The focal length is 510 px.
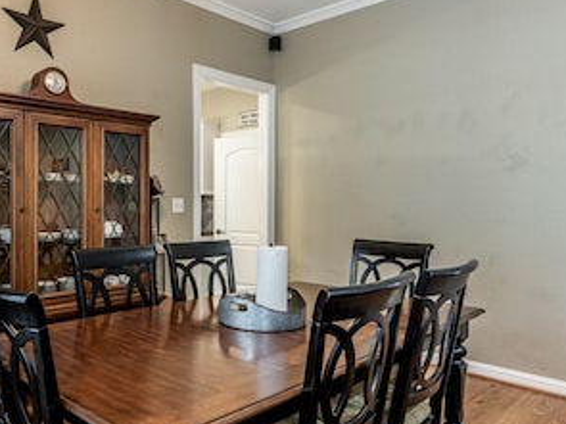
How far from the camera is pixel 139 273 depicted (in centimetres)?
235

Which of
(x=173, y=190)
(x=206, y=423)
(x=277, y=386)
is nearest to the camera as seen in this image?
(x=206, y=423)

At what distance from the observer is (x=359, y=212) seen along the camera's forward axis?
4.32 metres

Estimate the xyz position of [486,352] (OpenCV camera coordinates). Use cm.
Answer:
(133, 95, 381)

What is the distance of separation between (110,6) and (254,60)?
152cm

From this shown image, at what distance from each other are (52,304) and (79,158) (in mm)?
862

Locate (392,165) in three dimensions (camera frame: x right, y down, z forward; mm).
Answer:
(797, -360, 4157)

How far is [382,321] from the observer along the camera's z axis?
148 centimetres

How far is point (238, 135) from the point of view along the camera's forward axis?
18.5 feet

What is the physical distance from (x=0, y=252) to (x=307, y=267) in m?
2.70

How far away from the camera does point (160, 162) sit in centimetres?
374

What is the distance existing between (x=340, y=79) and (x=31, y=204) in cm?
277

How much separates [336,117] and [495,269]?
1.67 meters

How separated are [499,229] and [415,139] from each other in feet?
2.83

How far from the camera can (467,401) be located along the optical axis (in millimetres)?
3357

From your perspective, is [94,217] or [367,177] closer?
[94,217]

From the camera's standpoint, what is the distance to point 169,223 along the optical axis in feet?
12.5

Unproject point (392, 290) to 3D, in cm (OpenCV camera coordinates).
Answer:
(28, 21, 144)

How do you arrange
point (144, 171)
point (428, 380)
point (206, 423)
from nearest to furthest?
point (206, 423) → point (428, 380) → point (144, 171)

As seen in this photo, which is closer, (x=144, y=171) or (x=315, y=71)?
(x=144, y=171)

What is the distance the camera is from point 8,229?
2.54 metres

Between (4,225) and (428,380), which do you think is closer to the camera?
(428,380)

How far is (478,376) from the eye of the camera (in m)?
3.83
